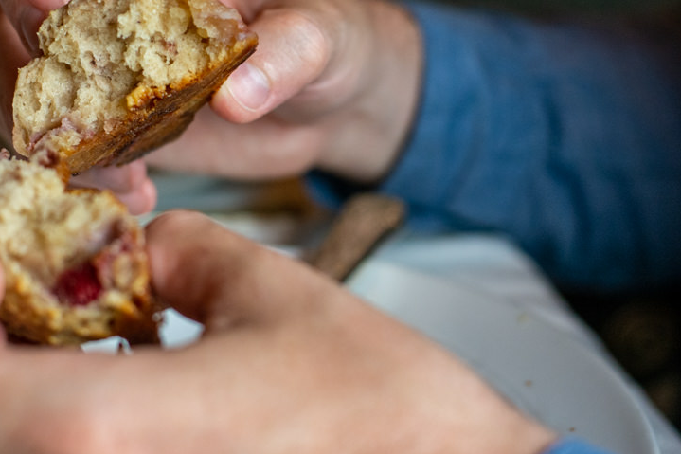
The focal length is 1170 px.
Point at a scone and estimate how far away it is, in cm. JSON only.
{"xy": [122, 72], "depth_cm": 29.2}
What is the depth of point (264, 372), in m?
0.223
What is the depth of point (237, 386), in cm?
22.0
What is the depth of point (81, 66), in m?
0.289
